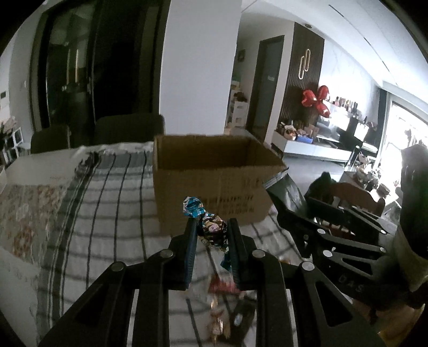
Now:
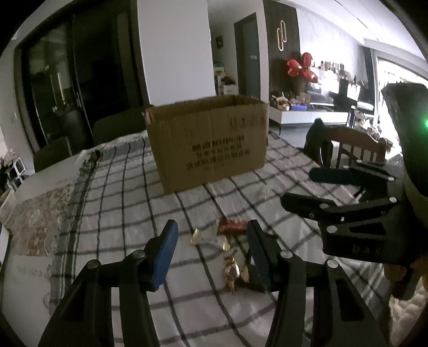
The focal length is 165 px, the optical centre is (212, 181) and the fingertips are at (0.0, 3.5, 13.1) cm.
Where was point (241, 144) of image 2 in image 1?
[247, 203]
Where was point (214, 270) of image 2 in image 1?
[200, 324]
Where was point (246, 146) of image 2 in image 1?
[252, 205]
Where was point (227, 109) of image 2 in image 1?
[243, 169]
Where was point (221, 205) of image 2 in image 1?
[215, 261]
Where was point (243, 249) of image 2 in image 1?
[229, 308]
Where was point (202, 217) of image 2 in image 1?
[195, 269]
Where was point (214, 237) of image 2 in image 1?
[204, 294]
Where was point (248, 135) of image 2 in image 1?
[258, 195]
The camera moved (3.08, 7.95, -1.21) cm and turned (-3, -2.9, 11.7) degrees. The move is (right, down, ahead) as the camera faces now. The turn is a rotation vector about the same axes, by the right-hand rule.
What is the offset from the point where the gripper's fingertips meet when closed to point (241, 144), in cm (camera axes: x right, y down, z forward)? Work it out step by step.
Match in image 1: (247, 203)
Lens distortion: small
With the camera's turn undone = (247, 203) rotated by (3, 2.9, -11.7) degrees = (259, 186)
Shift in y = 186 - 144 = 42 px
Pixels from centre = 186 - 181 = 5 px
Depth = (focal length × move down - pixels from centre × move ahead) / shift = (165 × 7.95 - 5 × (-1.21)) / 42 = (1311.75 - (-6.05)) / 42 = 1317.8 / 42 = 31.4 cm
Right of the camera ≈ 5.7 cm
Down from the camera ≈ -7.3 cm
From the fingertips = (right, down, depth) - fingertips = (5.7, -7.3, 31.4) - (0.0, 3.5, 13.1) = (5.7, -10.8, 18.3) cm
Between the fingers? no
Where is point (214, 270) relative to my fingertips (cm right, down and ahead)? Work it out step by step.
Match in image 1: (200, 324)
Lens distortion: too large to triangulate
Depth ≈ 19.8 cm
Right of the camera ≈ 0.4 cm
Down from the camera ≈ 11.9 cm
From the fingertips = (right, down, depth) - fingertips = (0.4, 11.9, 19.8) - (0.0, 3.5, 13.1) = (0.4, 8.4, 6.7) cm
Between the fingers? no
